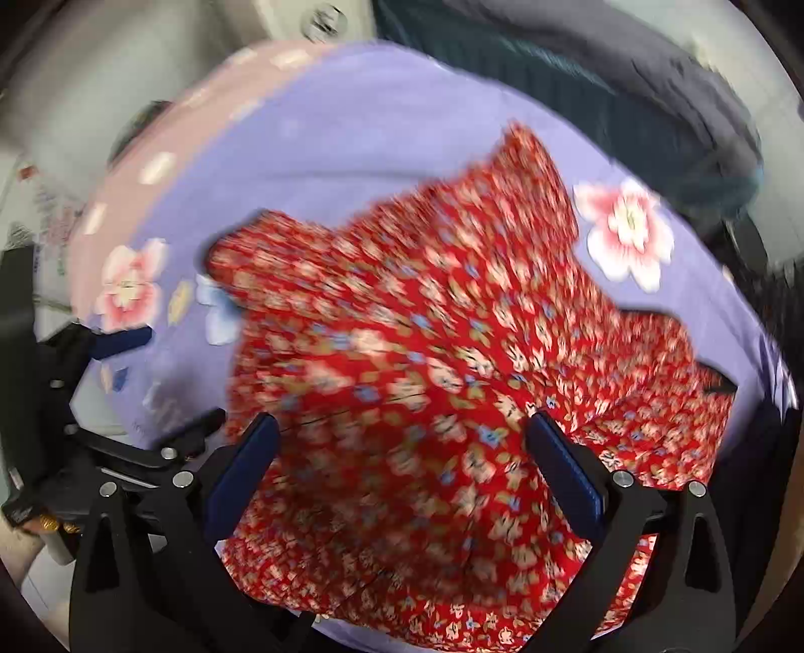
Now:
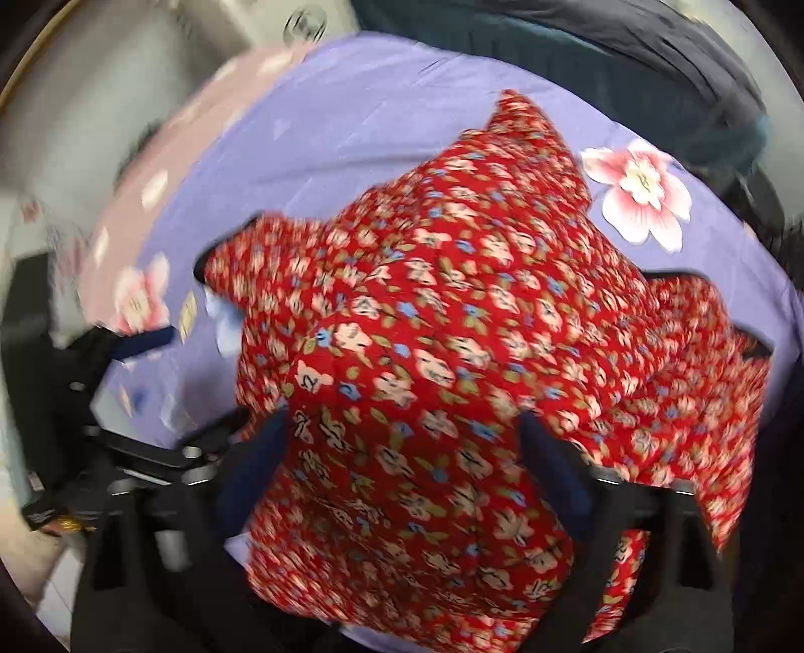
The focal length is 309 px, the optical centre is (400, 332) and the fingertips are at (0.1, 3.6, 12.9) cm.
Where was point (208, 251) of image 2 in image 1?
[211, 241]
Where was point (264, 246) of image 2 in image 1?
[269, 244]
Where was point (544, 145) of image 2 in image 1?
[543, 183]
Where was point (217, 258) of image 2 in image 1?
[220, 250]
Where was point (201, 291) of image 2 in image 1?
[195, 280]
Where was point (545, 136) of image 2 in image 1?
[544, 175]
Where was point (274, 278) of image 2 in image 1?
[278, 276]
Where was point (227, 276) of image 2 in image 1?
[229, 269]
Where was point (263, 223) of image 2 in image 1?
[269, 222]
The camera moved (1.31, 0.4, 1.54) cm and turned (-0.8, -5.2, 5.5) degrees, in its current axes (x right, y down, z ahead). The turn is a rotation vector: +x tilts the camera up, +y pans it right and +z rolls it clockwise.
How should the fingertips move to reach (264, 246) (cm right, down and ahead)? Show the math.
Match in image 1: (269, 244)
Lens distortion: noticeable, but triangulation still works here
Corrected for the turn = (269, 244) rotated by (0.8, 5.2, -5.5) degrees = (293, 254)
Parallax in x = 293 − 264 = 29 px
Pixels from centre = 293 − 400 = -107 px
Depth = (focal length × move right − pixels from centre × move ahead) / parallax = (309 × 1.31 − (-107) × 1.54) / 29 = (404.79 − (-164.78)) / 29 = 569.57 / 29 = 19.6 cm
Right of the camera ≈ -9.7 cm
Down from the camera ≈ -6.1 cm
Offset = (right, down, depth) − fingertips = (-9.7, -6.1, 19.6) − (0.1, 3.6, 12.9) = (-9.8, -9.7, 6.7) cm
Between the fingers? no
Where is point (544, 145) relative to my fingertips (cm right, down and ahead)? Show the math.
Match in image 1: (543, 183)
Lens distortion: too large to triangulate
Depth by eye ≈ 18.7 cm
Right of the camera ≈ 11.2 cm
Down from the camera ≈ -14.5 cm
Offset = (right, down, depth) − fingertips = (11.2, -14.5, 18.7) − (0.1, 3.6, 12.9) = (11.1, -18.1, 5.8) cm
Between the fingers? no
